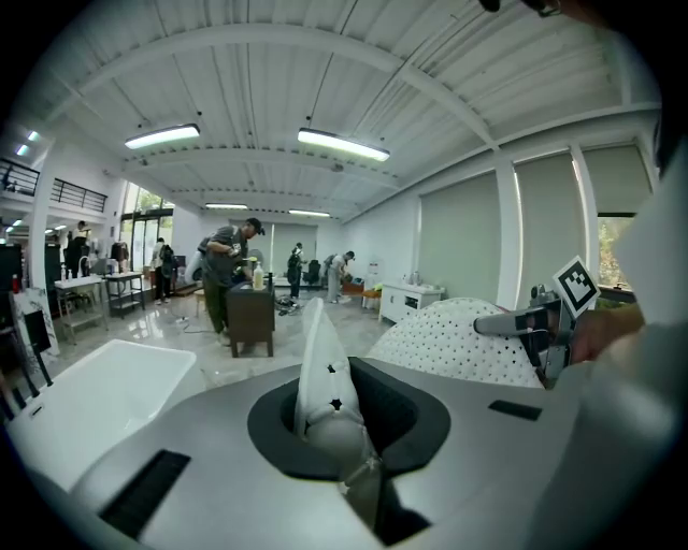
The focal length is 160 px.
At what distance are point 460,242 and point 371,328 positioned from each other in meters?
2.078

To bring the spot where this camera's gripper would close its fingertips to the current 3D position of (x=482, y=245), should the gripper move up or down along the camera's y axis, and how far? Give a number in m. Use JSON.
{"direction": "up", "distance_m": 0.476}

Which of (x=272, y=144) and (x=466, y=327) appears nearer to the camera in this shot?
(x=466, y=327)

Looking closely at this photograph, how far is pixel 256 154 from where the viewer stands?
2.147 m

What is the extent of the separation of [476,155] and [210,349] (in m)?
4.512

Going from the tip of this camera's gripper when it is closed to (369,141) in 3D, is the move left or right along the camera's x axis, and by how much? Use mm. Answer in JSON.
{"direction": "right", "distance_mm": 393}

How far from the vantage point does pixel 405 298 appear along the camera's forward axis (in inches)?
99.25

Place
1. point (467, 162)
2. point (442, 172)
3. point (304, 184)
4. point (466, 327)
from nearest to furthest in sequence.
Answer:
point (466, 327) < point (467, 162) < point (442, 172) < point (304, 184)

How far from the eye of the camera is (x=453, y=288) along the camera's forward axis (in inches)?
91.60

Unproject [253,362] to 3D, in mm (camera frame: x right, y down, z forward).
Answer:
(-977, 963, 1550)

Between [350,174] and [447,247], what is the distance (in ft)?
6.940

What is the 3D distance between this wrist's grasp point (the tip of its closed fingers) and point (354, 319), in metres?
3.248

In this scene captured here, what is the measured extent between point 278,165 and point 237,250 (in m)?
2.218

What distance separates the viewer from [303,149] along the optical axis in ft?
7.429

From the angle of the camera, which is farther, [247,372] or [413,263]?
[413,263]

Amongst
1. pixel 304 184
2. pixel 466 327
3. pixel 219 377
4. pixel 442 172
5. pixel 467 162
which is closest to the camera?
pixel 466 327

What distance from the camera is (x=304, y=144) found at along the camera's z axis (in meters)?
2.119

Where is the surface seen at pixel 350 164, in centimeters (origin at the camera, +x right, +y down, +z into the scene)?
(16.5, -202.7, 265.8)

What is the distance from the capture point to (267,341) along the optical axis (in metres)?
1.671

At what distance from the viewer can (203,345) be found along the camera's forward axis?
166.0 centimetres

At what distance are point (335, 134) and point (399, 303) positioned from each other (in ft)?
8.582

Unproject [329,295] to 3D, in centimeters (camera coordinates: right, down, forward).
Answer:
(-35.0, 57.9, 455.0)

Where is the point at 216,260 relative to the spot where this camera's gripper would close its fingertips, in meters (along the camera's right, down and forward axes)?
(-1.444, -0.225, 1.496)

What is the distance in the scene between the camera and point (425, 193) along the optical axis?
8.941ft

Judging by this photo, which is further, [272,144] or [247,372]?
[272,144]

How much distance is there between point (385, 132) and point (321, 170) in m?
1.228

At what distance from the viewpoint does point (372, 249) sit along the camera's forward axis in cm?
438.2
